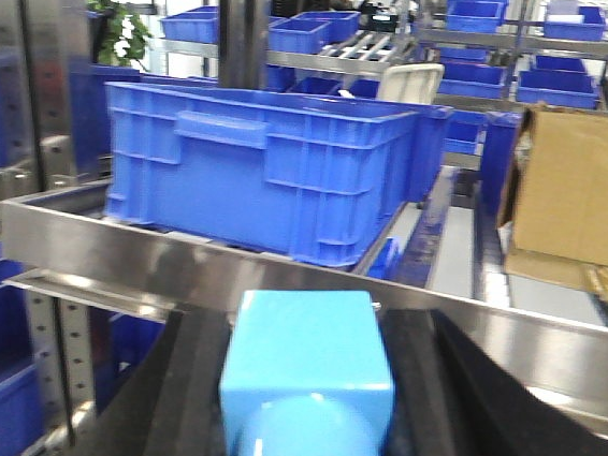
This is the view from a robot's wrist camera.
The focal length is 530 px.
<question>How far is the point at (493,372) from where the picture was taken? Round it. Tell me briefly.</question>
<answer>Depth: 9 centimetres.</answer>
<question>Say the depth of the point at (26,208). Round it. Tell me briefly.</question>
<answer>Depth: 59 centimetres.</answer>
<question>I'd like the distance from the camera to the point at (561,364). Round it. Tell me briefly.</question>
<answer>The depth is 48 centimetres.</answer>
<question>How far away does the point at (203,155) sit from the point where this was shot? Round it. Tell me briefly.</question>
<answer>About 57 centimetres from the camera.</answer>
